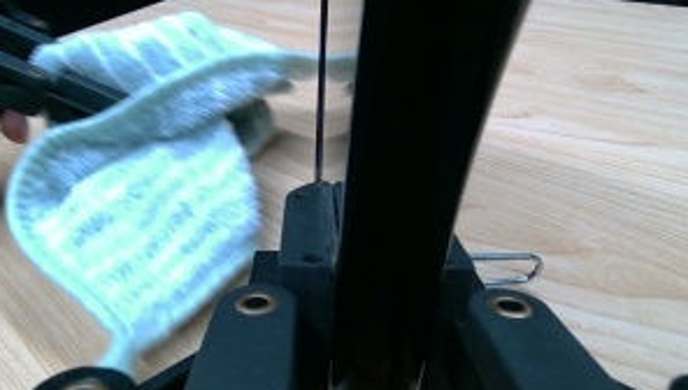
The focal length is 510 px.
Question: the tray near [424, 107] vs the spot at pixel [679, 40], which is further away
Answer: the spot at pixel [679, 40]

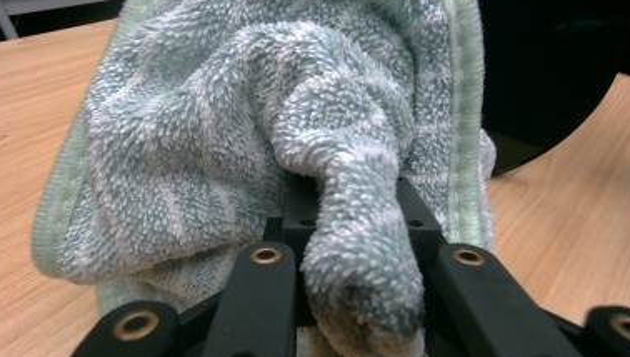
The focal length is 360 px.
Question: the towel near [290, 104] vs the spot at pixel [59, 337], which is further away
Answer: the spot at pixel [59, 337]

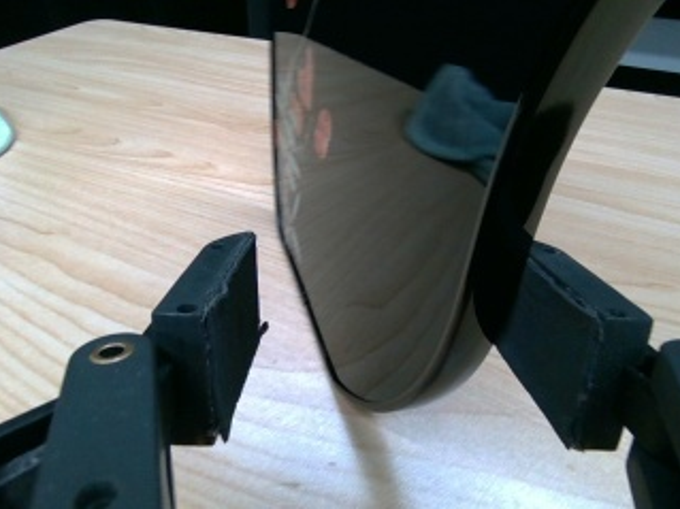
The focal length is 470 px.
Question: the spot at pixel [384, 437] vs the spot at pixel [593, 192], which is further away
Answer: the spot at pixel [593, 192]

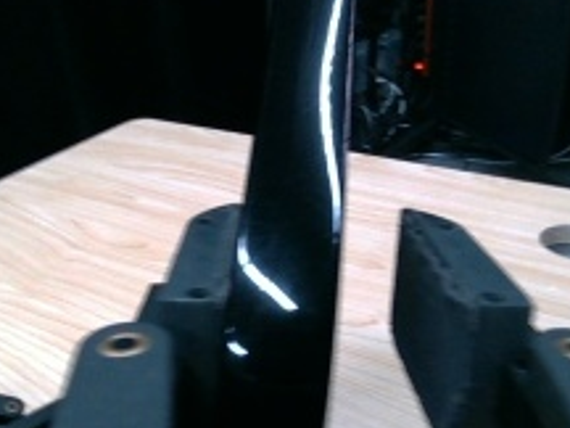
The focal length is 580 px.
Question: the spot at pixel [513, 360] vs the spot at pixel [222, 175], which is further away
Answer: the spot at pixel [222, 175]

